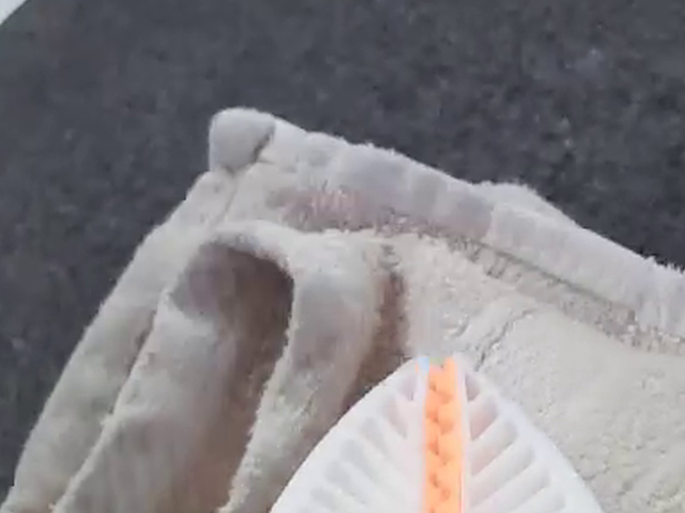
Input: What's the depth of the towel seen at (x=630, y=388) in this frame? Round it. Write numbers in words.
Output: sixteen centimetres
Input: Tell me the distance from the viewpoint to pixel (x=476, y=165). Round it. Write numbers in words.
Output: twenty-three centimetres
Input: Give me the depth of pixel (x=630, y=109). Round it. Write numbers in words.
Output: twenty-two centimetres
Input: Please identify which of pixel (x=126, y=192) and pixel (x=642, y=104) is nearest the camera.
Output: pixel (x=642, y=104)
Input: Find the distance between pixel (x=619, y=29) and the camera. Round it. Write numbers in words.
Output: twenty-three centimetres
Input: State how much farther from the camera pixel (x=625, y=18) is than pixel (x=503, y=274). Round it. Write numbers in words.
Output: six centimetres
